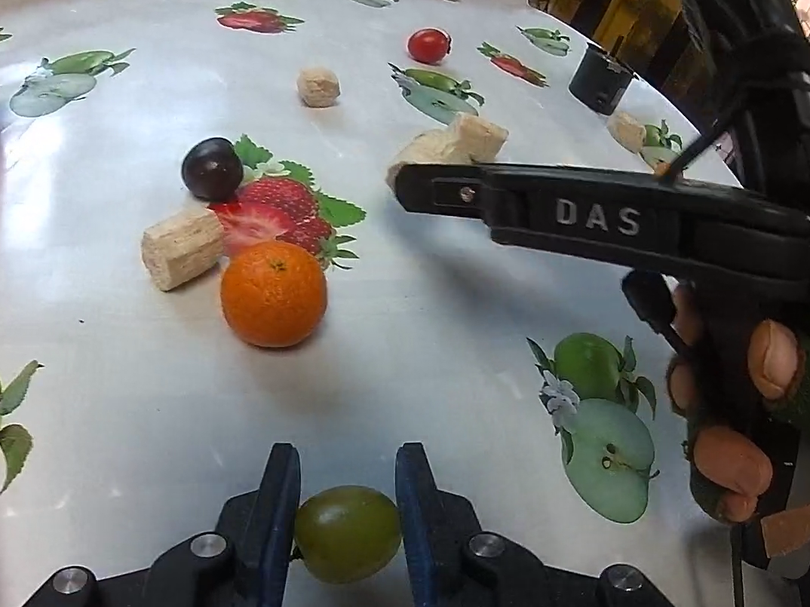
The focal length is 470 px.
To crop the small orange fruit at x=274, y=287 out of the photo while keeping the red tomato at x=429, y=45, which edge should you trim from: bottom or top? Bottom.
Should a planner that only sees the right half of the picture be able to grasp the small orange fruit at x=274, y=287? No.
